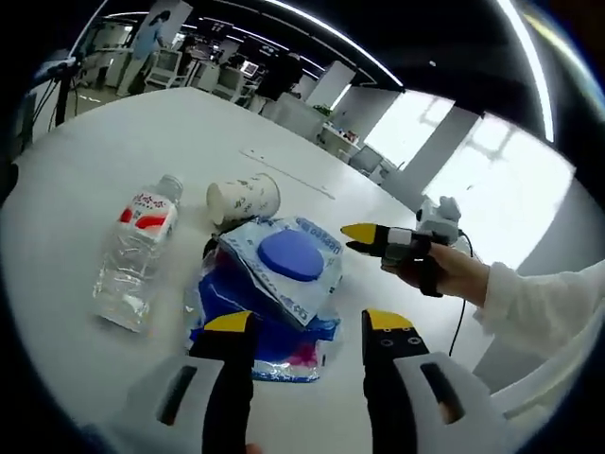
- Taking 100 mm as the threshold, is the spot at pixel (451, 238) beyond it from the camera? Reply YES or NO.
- YES
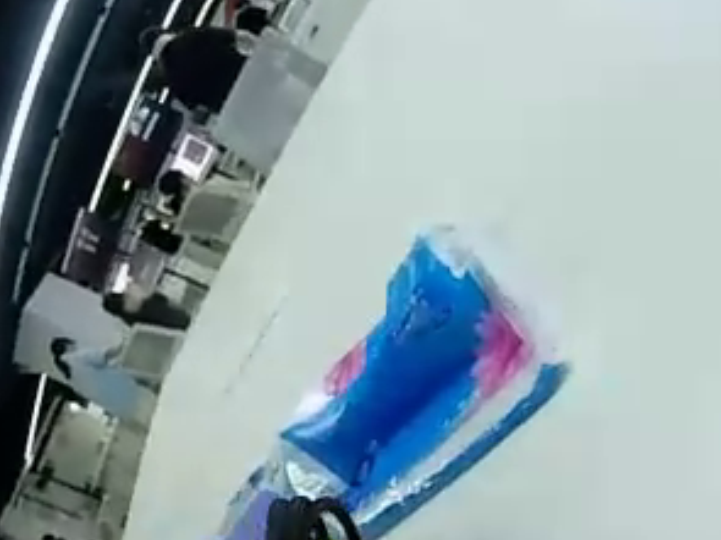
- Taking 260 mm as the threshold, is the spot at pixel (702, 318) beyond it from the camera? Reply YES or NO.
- NO
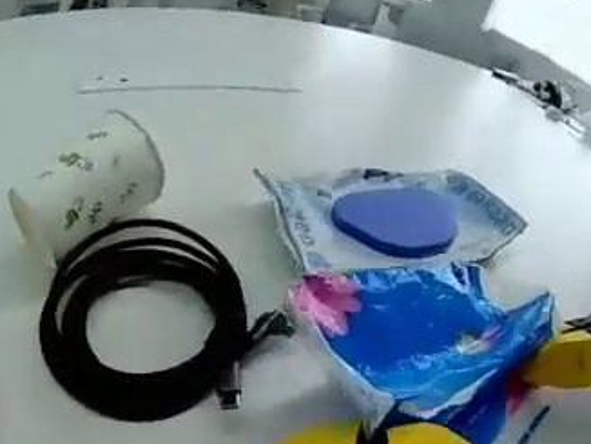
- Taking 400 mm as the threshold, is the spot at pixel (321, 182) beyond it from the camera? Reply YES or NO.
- NO
